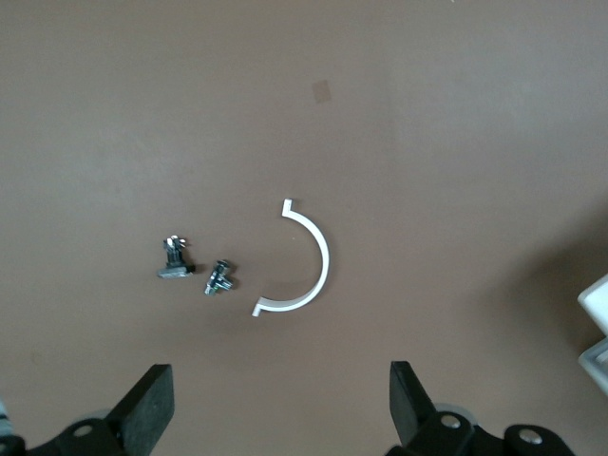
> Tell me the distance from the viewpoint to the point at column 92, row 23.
555 millimeters
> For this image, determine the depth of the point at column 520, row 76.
505 millimeters
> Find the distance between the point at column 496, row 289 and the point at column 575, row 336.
141 millimeters
